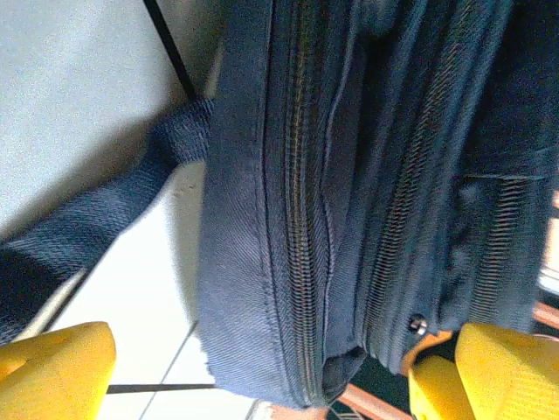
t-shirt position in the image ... T-shirt not visible
